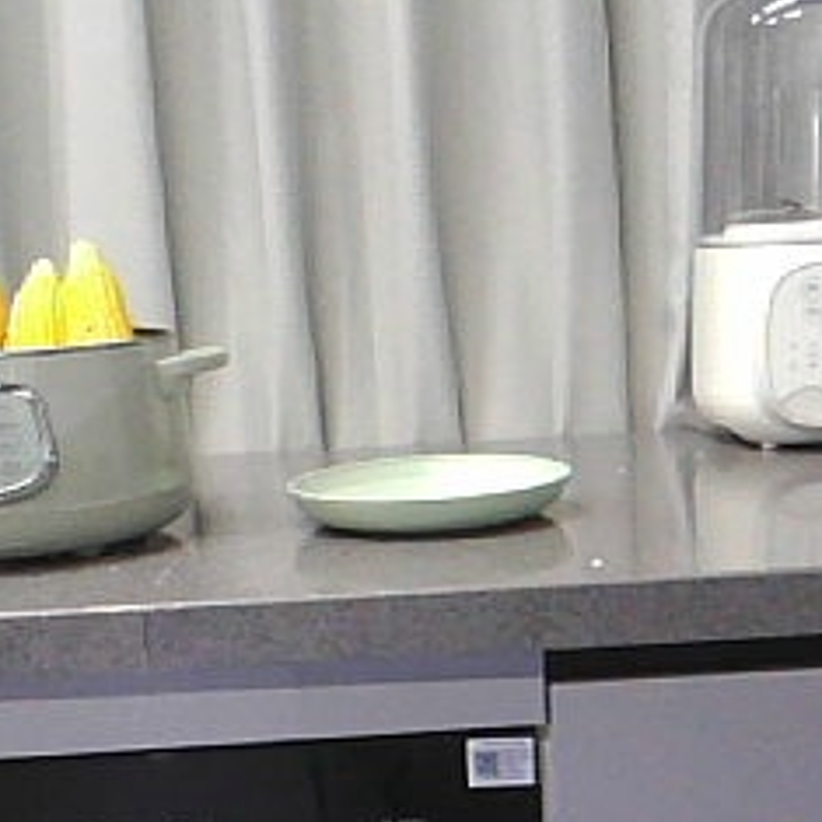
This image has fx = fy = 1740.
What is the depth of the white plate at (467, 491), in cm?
113.8
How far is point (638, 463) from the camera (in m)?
1.392
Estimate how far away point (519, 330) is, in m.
1.577
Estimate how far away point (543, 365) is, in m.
1.576
